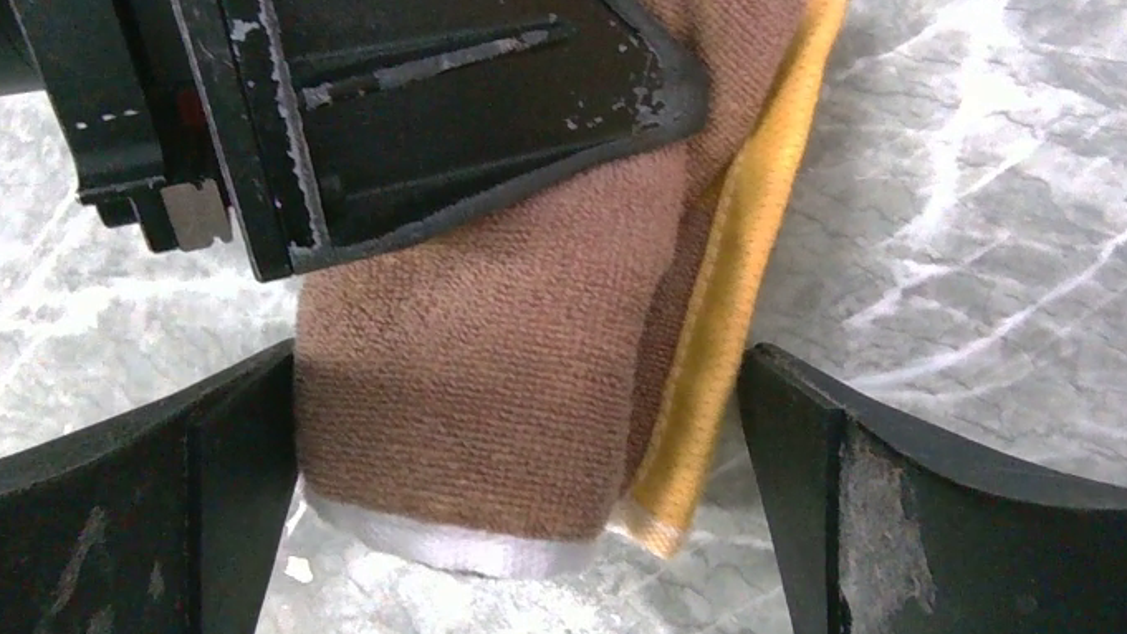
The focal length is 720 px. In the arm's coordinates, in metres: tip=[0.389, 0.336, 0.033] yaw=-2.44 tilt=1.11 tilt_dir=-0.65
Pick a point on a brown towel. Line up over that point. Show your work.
Brown towel: at (490, 340)
Spot straight below the gripper: (526, 361)
Offset right in the picture ≈ 0.010 m, ignoring height (the point only appears left of the landing spot because of the viewpoint)
Offset up in the picture ≈ 0.001 m
Picture right, in the arm's axes = (cos(yaw), sin(yaw)) = (cos(-2.44), sin(-2.44)) = (-0.764, -0.645)
Picture up, in the arm's axes = (-sin(yaw), cos(yaw)) = (0.645, -0.764)
Move = offset right * picture right + offset up * picture up = 0.010 * (-0.764, -0.645) + 0.001 * (0.645, -0.764) = (-0.007, -0.007) m
Target = tip + move = (0.389, 0.336) + (-0.007, -0.007) = (0.382, 0.329) m
Length of the move = sqrt((-0.007)^2 + (-0.007)^2) = 0.010 m
Lined up to begin with (within 0.02 m)? 0.010 < 0.02, so yes
